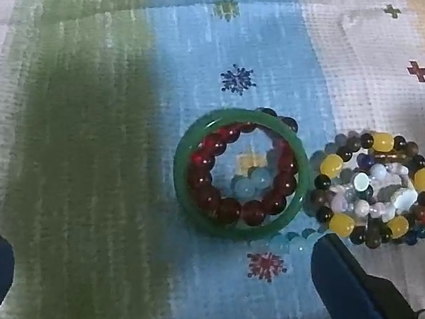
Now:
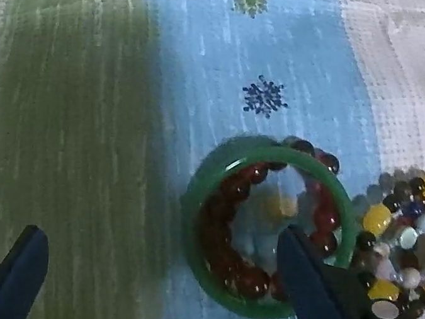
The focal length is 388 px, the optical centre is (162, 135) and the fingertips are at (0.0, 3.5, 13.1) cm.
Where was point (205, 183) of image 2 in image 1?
[191, 141]
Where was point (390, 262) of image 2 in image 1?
[344, 198]
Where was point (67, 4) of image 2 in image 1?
[84, 17]
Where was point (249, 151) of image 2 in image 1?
[225, 117]
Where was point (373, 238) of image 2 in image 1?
[328, 180]
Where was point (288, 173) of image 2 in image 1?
[257, 134]
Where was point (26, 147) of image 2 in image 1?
[54, 121]
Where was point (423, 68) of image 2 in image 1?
[375, 52]
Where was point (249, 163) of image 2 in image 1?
[224, 124]
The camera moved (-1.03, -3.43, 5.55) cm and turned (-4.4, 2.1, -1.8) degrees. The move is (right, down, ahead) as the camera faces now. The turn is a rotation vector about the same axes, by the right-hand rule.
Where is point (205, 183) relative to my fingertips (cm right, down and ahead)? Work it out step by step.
In image 1: (191, 141)
Lens distortion: small
Without the rotation = (191, 141) rotated by (4.4, -2.1, 1.8) degrees = (177, 112)
Parallax in y = 112 - 183 = -71 px
Pixels from centre = 112 - 135 = -23 px
Depth = (focal length × move down - pixels from centre × move ahead) / parallax = (388 × (-3.43) - (-23) × 5.55) / (-71) = (-1330.84 - (-127.65)) / (-71) = -1203.19 / (-71) = 16.9 cm
Right of the camera = (x - centre x) × depth / focal length = (205 - 162) × 16.9 / 388 = 1.9 cm
Down from the camera = (y - centre y) × depth / focal length = (183 - 135) × 16.9 / 388 = 2.1 cm
From the fingertips = (right, down, depth) - fingertips = (1.9, 2.1, 16.9) - (0.0, 3.5, 13.1) = (1.9, -1.4, 3.8) cm
Between the fingers? no
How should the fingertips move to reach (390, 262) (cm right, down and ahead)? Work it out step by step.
In image 1: (344, 198)
Lens distortion: too large to triangulate
Depth by eye ≈ 14.6 cm
Right of the camera ≈ 10.2 cm
Down from the camera ≈ 5.7 cm
From the fingertips = (right, down, depth) - fingertips = (10.2, 5.7, 14.6) - (0.0, 3.5, 13.1) = (10.2, 2.2, 1.5) cm
Between the fingers? no
